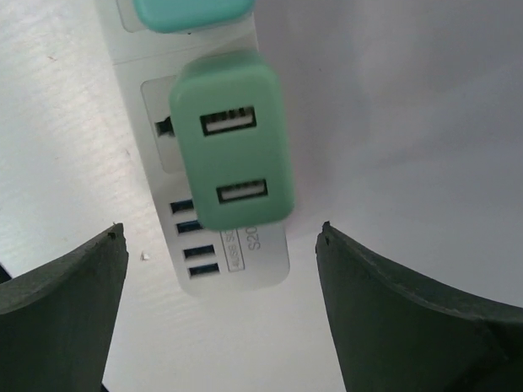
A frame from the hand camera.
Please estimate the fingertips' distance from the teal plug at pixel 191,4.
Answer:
approx 9.4 cm
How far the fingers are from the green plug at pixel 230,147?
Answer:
Looks like 7.0 cm.
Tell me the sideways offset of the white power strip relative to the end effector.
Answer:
0.6 cm right or so.
